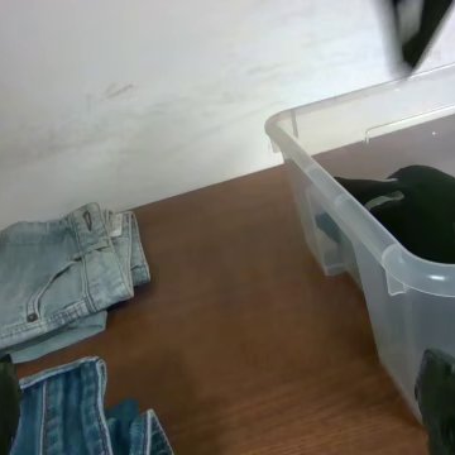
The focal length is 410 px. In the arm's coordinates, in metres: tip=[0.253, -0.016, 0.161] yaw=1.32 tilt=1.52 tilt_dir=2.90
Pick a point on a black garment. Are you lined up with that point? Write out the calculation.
Black garment: pixel (440, 219)
Spot straight below the gripper: below the picture
Gap right in the picture ≈ 0.143 m
Gap up in the picture ≈ 0.203 m
Picture right, in the arm's axes = (cos(yaw), sin(yaw)) = (cos(1.32), sin(1.32)) = (0.248, 0.969)
Picture up, in the arm's axes = (-sin(yaw), cos(yaw)) = (-0.969, 0.248)
Move = gap right × picture right + gap up × picture up = 0.143 × (0.248, 0.969) + 0.203 × (-0.969, 0.248) = (-0.161, 0.189) m
New position = tip + move = (0.253, -0.016) + (-0.161, 0.189) = (0.092, 0.173) m
Distance to move = √((-0.161)² + 0.189²) = 0.248 m
Lined up (within 0.02 m)? 0.248 ≥ 0.02, so no
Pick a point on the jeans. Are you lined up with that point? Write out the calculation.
Jeans: pixel (63, 266)
Spot straight below the gripper: below the picture
Gap right in the picture ≈ -0.222 m
Gap up in the picture ≈ 0.326 m
Picture right, in the arm's axes = (cos(yaw), sin(yaw)) = (cos(1.32), sin(1.32)) = (0.248, 0.969)
Picture up, in the arm's axes = (-sin(yaw), cos(yaw)) = (-0.969, 0.248)
Move = gap right × picture right + gap up × picture up = -0.222 × (0.248, 0.969) + 0.326 × (-0.969, 0.248) = (-0.371, -0.134) m
New position = tip + move = (0.253, -0.016) + (-0.371, -0.134) = (-0.118, -0.150) m
Distance to move = √((-0.371)² + (-0.134)²) = 0.394 m
Lined up (within 0.02 m)? 0.394 ≥ 0.02, so no
